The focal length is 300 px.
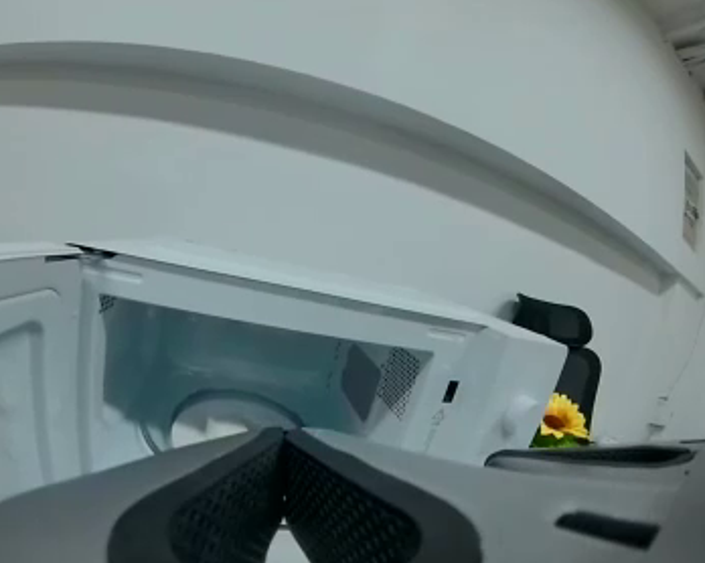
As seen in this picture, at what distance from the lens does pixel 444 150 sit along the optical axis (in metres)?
1.046

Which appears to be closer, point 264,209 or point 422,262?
point 264,209

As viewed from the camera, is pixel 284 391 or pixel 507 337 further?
pixel 284 391

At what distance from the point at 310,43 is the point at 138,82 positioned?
542mm

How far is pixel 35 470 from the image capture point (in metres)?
0.118

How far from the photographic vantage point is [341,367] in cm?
46.4

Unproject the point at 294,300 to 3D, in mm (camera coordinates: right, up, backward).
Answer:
(-42, -14, -220)

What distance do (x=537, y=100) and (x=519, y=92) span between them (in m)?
0.094

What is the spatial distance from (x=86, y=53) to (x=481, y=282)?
1.531 metres

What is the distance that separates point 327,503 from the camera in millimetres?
83

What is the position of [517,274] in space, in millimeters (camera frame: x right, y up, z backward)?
(670, 29, -1216)

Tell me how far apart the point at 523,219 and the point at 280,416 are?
3.937 feet

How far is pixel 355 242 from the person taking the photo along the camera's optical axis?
98.3 centimetres

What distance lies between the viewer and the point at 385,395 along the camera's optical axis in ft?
1.083

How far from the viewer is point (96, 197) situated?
702 mm

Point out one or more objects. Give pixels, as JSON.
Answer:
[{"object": "plate", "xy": [215, 420]}]

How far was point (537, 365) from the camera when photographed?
0.887 feet

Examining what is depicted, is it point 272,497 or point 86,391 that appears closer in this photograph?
point 272,497
